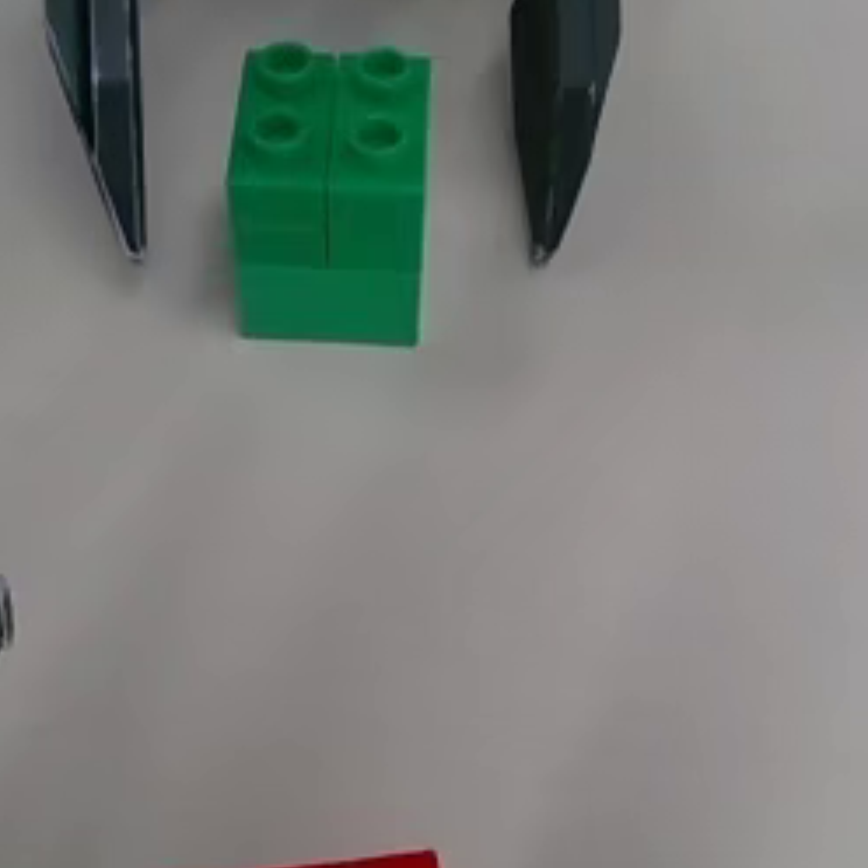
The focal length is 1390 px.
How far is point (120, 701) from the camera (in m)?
0.193
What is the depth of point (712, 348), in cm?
23.0
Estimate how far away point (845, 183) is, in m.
0.251
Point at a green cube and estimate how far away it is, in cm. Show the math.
Position in the image: (379, 127)
Opposite edges: (379, 50), (379, 271)
Apparent size = 271 − 50 = 221 px
True size ≈ 3.3 cm
Depth = focal length × true size ÷ apparent size = 1390 × 3.3 ÷ 221 = 20.8 cm
